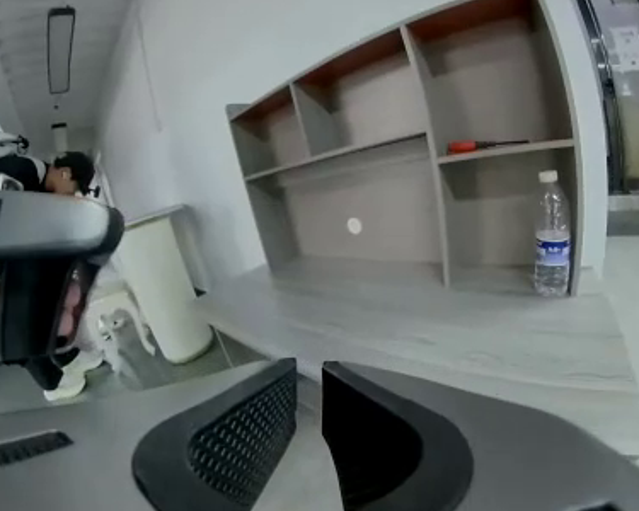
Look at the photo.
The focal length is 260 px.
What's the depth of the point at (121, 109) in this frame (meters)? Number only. 1.749
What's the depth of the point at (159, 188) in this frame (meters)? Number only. 1.656
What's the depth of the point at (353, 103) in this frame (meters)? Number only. 0.623
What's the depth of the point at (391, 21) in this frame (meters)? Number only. 0.468
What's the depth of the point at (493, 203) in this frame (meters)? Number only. 0.518
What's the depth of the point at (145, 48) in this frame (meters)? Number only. 1.174
